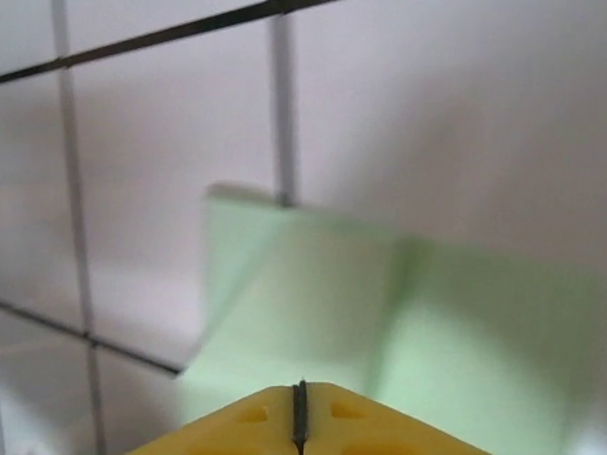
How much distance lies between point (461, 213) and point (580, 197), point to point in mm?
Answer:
21mm
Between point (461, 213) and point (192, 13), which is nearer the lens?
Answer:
Point (461, 213)
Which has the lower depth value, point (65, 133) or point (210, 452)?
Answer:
Point (210, 452)
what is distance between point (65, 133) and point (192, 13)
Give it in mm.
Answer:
77mm
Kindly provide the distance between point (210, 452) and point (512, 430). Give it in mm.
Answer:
62mm
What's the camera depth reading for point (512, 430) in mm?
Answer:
104mm
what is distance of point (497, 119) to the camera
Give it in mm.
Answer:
97mm
